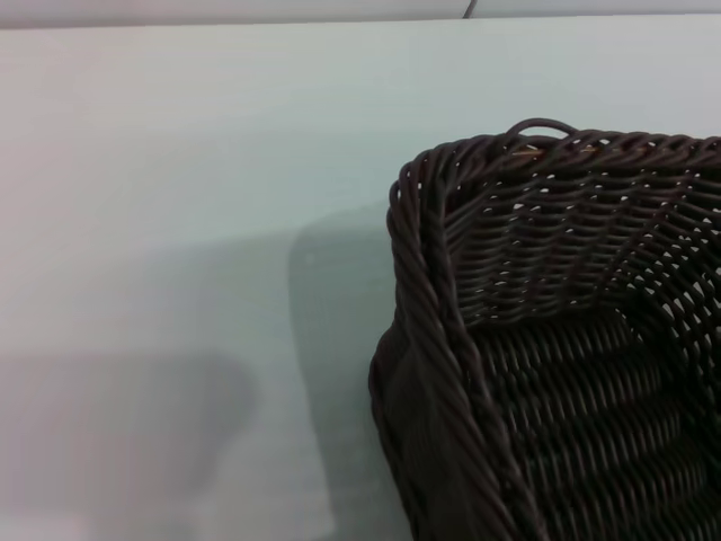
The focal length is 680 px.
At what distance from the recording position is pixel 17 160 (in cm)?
31.2

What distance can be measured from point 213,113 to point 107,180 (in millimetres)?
68

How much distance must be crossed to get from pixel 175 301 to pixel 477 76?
0.786 ft

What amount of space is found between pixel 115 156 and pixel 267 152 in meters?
0.07

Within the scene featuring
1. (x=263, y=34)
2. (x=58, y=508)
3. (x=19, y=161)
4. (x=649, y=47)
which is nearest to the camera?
(x=58, y=508)

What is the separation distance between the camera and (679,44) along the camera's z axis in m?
0.51

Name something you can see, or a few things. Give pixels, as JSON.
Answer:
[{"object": "brown basket", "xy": [541, 338]}]

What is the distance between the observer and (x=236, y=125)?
0.35m

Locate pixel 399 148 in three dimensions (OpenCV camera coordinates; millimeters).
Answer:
(25, -69, 376)

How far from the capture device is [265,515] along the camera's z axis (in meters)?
0.26

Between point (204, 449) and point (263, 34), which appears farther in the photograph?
point (263, 34)

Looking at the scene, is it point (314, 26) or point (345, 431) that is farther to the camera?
point (314, 26)

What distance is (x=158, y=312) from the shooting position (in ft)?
0.96

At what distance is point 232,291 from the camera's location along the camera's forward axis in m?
0.31

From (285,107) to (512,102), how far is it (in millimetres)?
143

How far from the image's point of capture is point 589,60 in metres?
0.46

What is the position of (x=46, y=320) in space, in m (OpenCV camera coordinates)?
(-0.123, 0.019, 0.278)

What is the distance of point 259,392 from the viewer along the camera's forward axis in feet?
0.94
